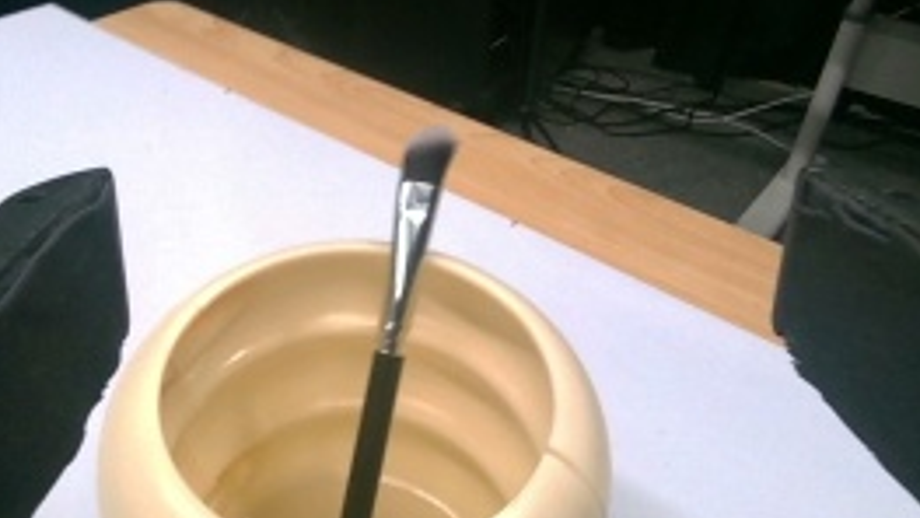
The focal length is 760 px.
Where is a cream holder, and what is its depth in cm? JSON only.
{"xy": [239, 390], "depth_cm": 19.0}
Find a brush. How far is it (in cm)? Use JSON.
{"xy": [428, 148], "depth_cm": 17.9}
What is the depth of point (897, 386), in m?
0.073
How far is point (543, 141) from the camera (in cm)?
169.8
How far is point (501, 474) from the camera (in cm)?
20.4
